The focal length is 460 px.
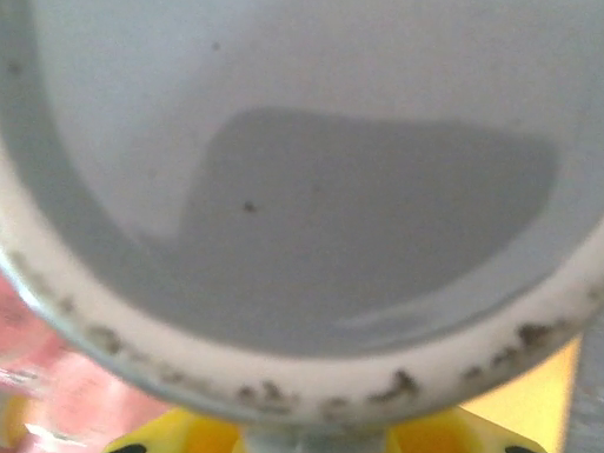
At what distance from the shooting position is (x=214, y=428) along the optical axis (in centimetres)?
6.9

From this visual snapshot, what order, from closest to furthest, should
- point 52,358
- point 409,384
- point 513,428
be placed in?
1. point 409,384
2. point 52,358
3. point 513,428

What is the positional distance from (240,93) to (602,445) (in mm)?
337

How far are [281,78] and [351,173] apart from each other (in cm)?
1.6

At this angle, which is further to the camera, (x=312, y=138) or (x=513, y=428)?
(x=513, y=428)

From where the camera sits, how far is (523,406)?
0.301 metres

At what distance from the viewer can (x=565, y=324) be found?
0.159ft

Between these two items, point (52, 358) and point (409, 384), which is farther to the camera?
point (52, 358)

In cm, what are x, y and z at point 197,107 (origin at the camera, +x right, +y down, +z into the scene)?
(-1.4, -1.6, 6.1)

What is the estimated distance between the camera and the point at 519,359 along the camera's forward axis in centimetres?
4.8

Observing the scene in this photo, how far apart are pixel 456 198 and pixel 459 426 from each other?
0.034 metres

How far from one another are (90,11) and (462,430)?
77 mm

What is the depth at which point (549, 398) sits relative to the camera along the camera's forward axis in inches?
11.80

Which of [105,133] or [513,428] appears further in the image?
[513,428]

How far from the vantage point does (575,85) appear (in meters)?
0.057

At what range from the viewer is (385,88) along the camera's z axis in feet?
0.196

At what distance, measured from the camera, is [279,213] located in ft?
0.198

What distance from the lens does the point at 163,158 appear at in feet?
0.200

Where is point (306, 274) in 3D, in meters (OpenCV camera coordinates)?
(0.001, 0.006, 0.059)

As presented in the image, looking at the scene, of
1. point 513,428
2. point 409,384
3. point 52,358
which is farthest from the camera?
point 513,428

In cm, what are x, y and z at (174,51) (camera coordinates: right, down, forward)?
(-1.7, -2.3, 6.2)
